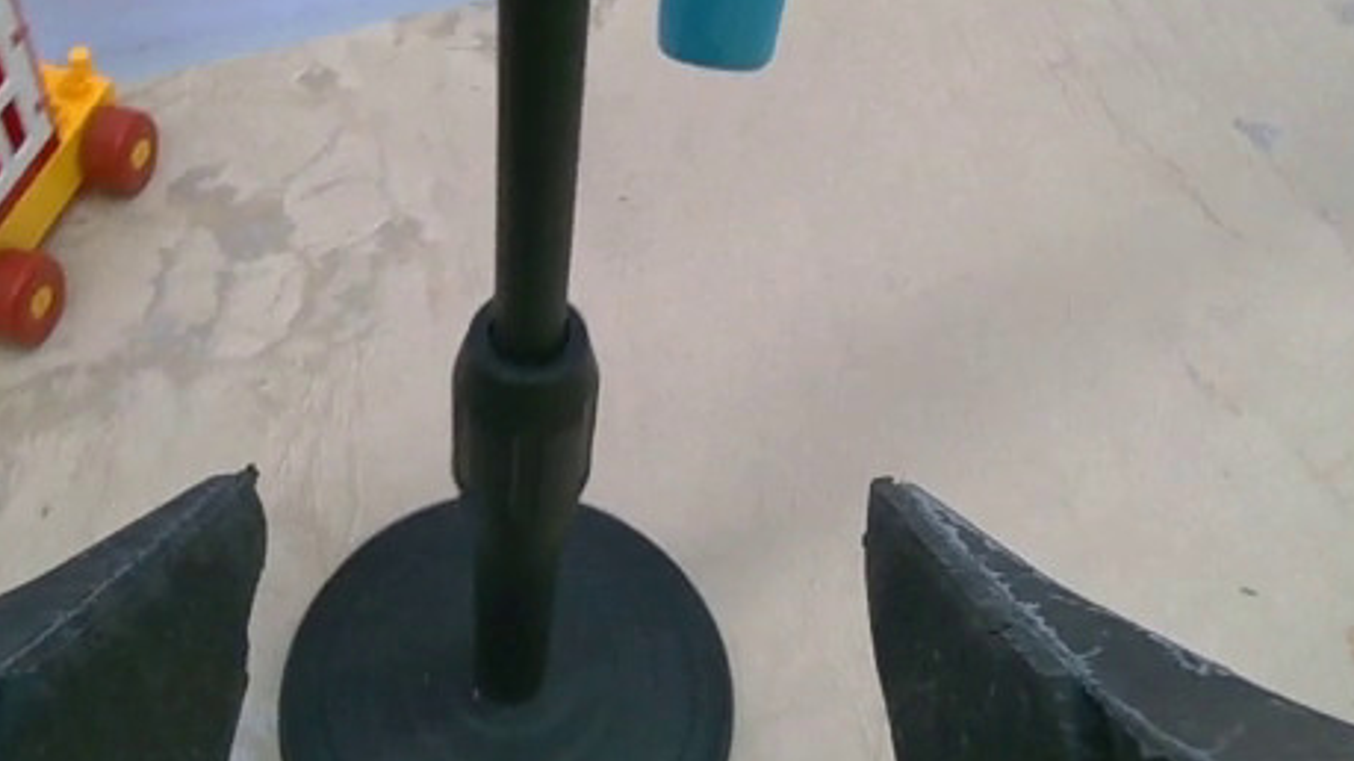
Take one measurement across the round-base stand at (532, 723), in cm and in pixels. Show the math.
True span: about 10.6 cm
Endpoints: (280, 713), (731, 732)
Span in the image = sqrt((731 - 280)^2 + (732 - 713)^2) = 451 px
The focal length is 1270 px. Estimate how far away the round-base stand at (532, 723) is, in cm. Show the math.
Distance = focal length * true span / span in the image = 1270 * 10.6 / 451 = 29.8 cm
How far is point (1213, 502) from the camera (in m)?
0.372
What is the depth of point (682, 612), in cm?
32.0
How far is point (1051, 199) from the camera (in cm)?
45.1
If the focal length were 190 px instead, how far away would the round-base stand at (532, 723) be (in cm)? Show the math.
Distance = focal length * true span / span in the image = 190 * 10.6 / 451 = 4.5 cm
